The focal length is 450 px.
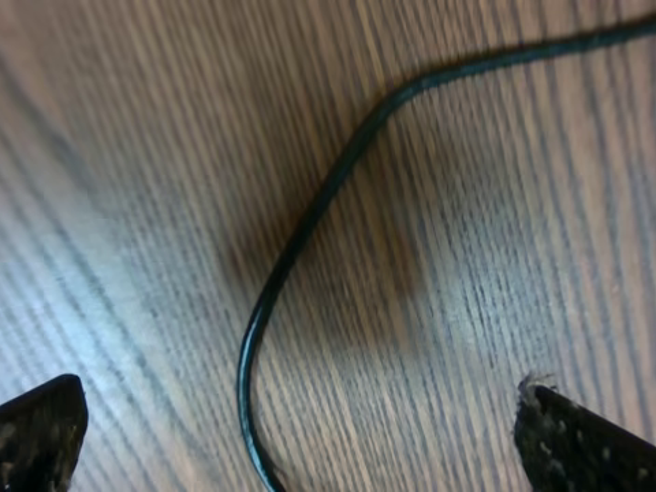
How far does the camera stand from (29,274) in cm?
13.3

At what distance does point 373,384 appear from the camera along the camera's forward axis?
0.475ft

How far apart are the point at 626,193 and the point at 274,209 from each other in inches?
4.11

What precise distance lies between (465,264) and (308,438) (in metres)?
0.077

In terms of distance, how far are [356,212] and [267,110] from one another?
0.039 m

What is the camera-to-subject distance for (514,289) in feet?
0.457

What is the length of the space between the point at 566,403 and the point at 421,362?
0.063m

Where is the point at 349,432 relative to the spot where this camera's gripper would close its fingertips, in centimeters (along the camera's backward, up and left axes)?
(-5.3, -2.8, -1.2)

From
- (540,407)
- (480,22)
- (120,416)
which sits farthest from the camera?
(120,416)

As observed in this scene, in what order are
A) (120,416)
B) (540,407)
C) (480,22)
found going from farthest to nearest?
(120,416)
(480,22)
(540,407)

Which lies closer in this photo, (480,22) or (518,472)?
(480,22)

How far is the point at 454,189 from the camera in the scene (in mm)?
132

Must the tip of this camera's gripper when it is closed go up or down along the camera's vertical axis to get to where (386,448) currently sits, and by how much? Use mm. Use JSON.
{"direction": "down", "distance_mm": 35}

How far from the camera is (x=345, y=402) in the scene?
14.6cm

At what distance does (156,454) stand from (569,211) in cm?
15.4

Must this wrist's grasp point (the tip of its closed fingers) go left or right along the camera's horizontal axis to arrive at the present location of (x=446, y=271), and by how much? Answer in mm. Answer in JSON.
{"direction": "right", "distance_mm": 41}

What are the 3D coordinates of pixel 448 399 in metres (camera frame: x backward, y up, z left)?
(-0.147, -0.050, -0.039)

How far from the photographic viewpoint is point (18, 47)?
12.0 cm

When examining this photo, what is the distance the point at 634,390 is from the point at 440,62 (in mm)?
122

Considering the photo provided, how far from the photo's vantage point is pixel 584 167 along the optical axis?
13.2cm

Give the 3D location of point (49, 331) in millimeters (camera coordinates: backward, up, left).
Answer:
(-138, -27, 89)

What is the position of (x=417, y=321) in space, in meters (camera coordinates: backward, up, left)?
(-0.141, -0.024, -0.028)

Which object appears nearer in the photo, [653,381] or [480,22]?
[480,22]

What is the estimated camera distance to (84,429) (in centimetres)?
9.3

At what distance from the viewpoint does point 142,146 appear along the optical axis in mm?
127

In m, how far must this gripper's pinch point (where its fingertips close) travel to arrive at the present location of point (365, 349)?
0.050
